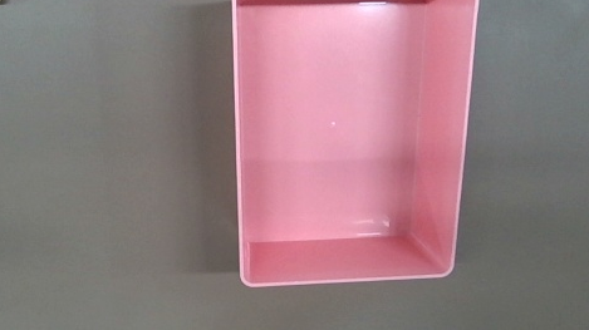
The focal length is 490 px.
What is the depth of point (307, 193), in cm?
62.0
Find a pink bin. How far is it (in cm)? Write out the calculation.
Location: (352, 65)
Opposite edges: (236, 132), (465, 128)
Size in the image = sqrt((465 - 236)^2 + (132 - 128)^2) = 229 px
Actual size: about 25.6 cm
Distance = focal length * actual size / size in the image = 490 * 25.6 / 229 = 54.8 cm
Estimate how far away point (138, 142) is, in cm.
59.2
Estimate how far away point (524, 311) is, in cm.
67.9
